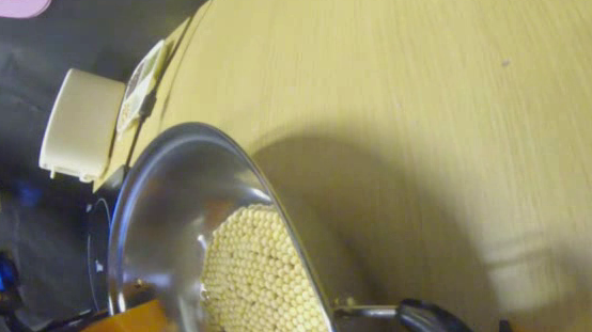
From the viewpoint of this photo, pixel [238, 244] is 27 cm away.
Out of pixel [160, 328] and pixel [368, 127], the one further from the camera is pixel [160, 328].
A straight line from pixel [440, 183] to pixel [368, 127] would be 6 cm long.
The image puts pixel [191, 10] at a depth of 54 cm.
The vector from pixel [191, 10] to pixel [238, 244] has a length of 49 cm.
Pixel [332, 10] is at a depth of 27 cm.
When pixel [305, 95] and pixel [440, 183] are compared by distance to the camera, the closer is pixel [440, 183].
